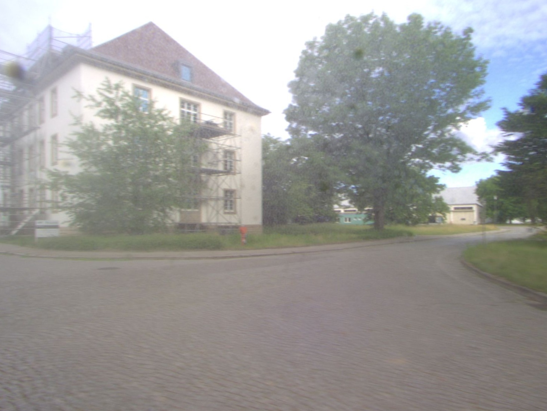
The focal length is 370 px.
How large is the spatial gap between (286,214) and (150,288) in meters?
41.8

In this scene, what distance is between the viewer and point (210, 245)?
18.6 m

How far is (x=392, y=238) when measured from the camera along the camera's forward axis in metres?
29.2

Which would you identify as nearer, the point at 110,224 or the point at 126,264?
the point at 126,264

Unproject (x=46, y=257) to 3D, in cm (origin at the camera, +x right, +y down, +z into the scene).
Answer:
(-998, 224, 1661)

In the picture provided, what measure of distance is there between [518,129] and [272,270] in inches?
652

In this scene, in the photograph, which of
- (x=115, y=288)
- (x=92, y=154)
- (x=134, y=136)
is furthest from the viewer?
(x=92, y=154)

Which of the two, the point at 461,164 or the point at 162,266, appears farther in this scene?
the point at 461,164

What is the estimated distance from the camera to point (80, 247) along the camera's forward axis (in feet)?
62.4

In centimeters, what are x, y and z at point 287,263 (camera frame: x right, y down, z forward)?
(50, 195, 1275)

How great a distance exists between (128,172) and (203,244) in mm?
6830

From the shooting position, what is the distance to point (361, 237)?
1046 inches

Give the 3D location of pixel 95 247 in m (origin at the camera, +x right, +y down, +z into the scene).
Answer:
(-8.85, 2.01, 18.68)

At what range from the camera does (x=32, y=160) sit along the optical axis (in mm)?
33512

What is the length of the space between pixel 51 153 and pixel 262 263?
81.2ft

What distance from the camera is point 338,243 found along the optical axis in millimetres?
23454

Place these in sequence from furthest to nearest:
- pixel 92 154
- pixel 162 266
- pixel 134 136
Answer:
pixel 92 154
pixel 134 136
pixel 162 266

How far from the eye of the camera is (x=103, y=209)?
2015 centimetres

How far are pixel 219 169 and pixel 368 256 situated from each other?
2087cm

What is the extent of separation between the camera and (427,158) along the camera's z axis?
30.9 m

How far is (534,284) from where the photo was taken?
7.92 meters

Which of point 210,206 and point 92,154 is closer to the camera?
point 92,154

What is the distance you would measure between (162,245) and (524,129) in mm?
19608
